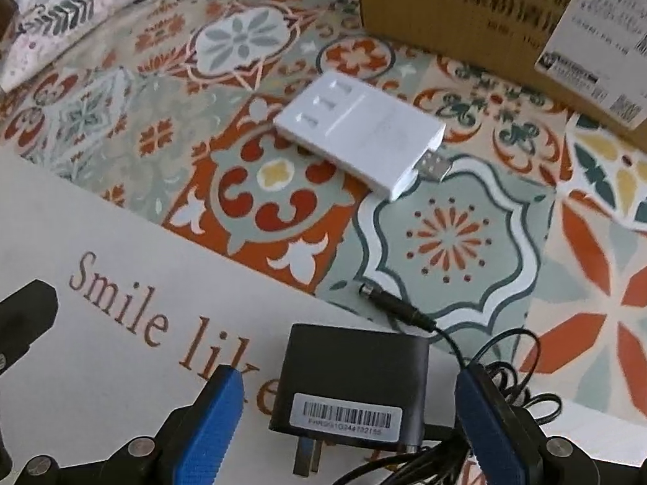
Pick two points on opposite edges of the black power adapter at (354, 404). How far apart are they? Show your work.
Real span ≈ 5.2 cm
Opposite edges: (275, 397), (425, 411)
Apparent span = √((425 − 275)² + (411 − 397)²) = 151 px
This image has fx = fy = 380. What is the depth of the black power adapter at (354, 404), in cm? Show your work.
Depth = focal length × real span / apparent span = 380 × 5.2 / 151 = 13.1 cm
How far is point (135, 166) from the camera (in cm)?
20.4
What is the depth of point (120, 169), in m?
0.205
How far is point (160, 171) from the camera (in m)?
0.200
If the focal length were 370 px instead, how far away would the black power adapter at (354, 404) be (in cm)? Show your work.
Depth = focal length × real span / apparent span = 370 × 5.2 / 151 = 12.7 cm
